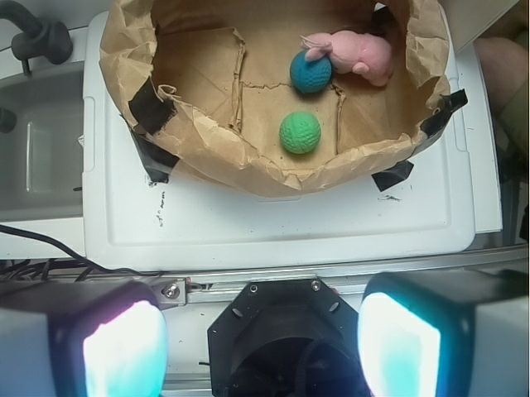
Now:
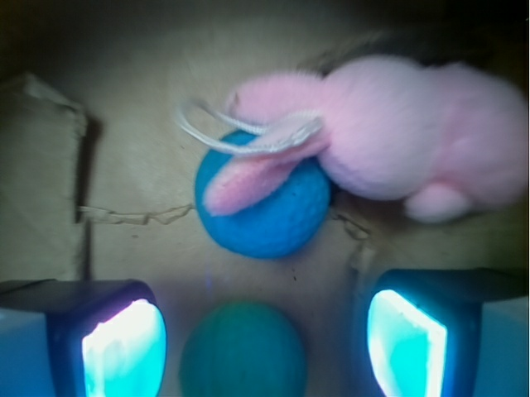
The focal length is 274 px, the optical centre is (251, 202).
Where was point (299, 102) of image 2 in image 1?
[325, 40]
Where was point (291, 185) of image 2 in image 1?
[322, 60]
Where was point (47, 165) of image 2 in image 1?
[225, 64]
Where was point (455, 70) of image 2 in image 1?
[366, 35]
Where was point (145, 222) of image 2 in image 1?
[263, 88]
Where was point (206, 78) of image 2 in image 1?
[288, 40]
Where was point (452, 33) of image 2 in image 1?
[372, 28]
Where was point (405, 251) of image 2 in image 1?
[357, 101]
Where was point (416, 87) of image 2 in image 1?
[354, 37]
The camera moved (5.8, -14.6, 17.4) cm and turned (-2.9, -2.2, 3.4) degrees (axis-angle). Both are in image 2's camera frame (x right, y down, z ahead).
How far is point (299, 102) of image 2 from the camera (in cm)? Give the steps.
Match in image 1: (325, 40)
Lens distortion: too large to triangulate
Estimated depth: about 6.7 cm
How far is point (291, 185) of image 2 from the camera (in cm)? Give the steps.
Match in image 1: (322, 60)
Lens distortion: small
With the camera's turn undone = (322, 60) rotated by (2.9, 2.2, -3.4) degrees = (326, 36)
Shift in y = 36 - 185 = -149 px
Pixels from centre = 36 - 202 = -166 px
Depth = (focal length * move down - pixels from centre * move ahead) / shift = (274 * (-14.6) - (-166) * 17.4) / (-149) = (-4000.4 - (-2888.4)) / (-149) = -1112 / (-149) = 7.5 cm
